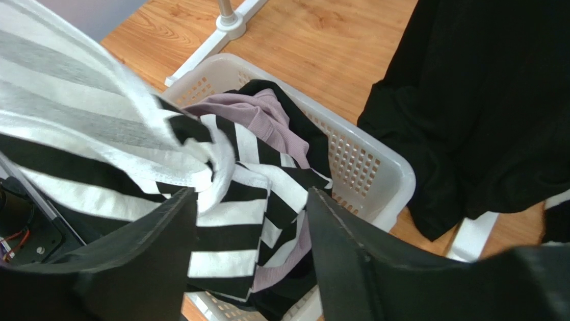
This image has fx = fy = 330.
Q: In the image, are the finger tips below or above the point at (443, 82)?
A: below
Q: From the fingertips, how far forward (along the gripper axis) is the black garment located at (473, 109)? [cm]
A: about 17.5cm
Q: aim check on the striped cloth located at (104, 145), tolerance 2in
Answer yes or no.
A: no
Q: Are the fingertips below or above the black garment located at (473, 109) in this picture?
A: below
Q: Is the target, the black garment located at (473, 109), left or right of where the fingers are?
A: right
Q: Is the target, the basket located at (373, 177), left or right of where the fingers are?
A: right
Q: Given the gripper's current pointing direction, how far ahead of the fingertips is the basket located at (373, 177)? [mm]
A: about 156mm
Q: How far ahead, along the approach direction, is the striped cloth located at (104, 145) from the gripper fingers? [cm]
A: about 5.0cm
